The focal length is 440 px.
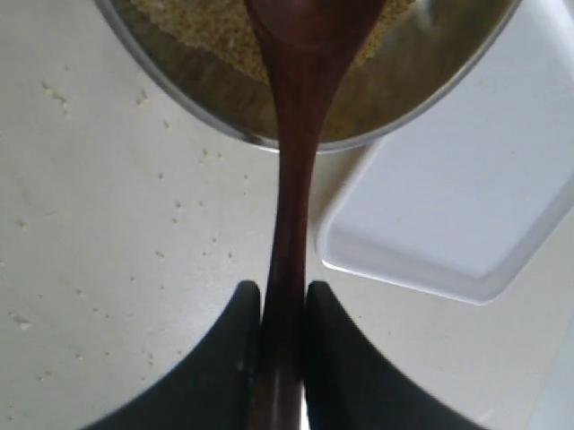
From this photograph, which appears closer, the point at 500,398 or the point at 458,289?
the point at 458,289

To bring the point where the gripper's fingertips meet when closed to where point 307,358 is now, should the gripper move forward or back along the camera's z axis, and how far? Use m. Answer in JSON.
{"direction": "back", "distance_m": 0.018}

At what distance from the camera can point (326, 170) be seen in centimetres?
23.2

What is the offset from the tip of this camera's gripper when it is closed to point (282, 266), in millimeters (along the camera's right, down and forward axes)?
(0, -16, -21)

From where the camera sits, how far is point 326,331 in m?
0.09

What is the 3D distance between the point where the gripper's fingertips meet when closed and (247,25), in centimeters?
8.5

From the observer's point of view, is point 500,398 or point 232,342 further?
point 500,398

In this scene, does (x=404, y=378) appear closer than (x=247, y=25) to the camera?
Yes

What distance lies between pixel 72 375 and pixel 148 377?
1.65 inches

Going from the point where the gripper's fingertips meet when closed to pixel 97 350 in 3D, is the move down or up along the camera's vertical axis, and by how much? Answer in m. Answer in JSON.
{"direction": "down", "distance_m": 0.044}

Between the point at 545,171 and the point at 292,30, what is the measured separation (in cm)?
31.3

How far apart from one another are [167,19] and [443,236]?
0.860 ft

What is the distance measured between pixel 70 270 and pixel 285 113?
0.437ft

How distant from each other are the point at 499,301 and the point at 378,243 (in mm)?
229

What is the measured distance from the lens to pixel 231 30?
0.13 meters

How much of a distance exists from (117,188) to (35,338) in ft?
0.26

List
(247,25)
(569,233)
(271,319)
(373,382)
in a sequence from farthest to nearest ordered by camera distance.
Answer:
1. (569,233)
2. (247,25)
3. (271,319)
4. (373,382)

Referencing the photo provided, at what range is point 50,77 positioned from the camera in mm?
147

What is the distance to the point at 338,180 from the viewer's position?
0.24 m

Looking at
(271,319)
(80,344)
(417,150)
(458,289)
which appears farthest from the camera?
(458,289)

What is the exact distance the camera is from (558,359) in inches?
25.66

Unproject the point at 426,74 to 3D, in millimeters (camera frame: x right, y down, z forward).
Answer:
(47, -40, 147)

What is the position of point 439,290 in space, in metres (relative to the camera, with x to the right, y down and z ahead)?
(0.122, 0.075, 0.349)

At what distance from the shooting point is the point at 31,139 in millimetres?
154

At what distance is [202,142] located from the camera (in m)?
0.19

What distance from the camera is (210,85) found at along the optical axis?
12.2cm

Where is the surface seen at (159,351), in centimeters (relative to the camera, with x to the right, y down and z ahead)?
(-6.8, 8.4, 23.9)
